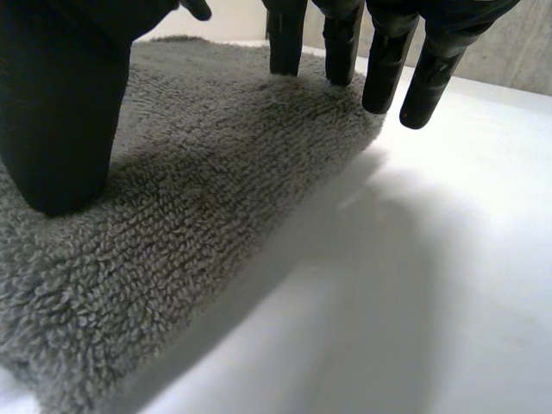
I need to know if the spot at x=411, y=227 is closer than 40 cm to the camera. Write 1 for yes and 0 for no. 1
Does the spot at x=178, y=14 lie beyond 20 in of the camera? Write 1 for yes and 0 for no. 1
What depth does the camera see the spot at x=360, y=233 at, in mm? approx. 161 mm
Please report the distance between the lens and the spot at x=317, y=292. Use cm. approx. 12.9 cm
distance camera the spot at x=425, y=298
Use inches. approx. 5.1 in
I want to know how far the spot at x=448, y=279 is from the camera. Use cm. approx. 13.9 cm
